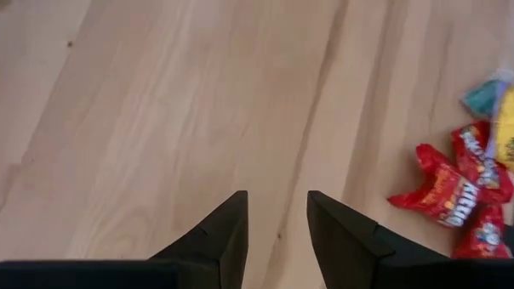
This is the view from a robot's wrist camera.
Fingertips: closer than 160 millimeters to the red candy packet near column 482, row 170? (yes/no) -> No
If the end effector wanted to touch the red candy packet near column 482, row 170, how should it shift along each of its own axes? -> Right: 194 millimeters, then down: 41 millimeters, then forward: 130 millimeters
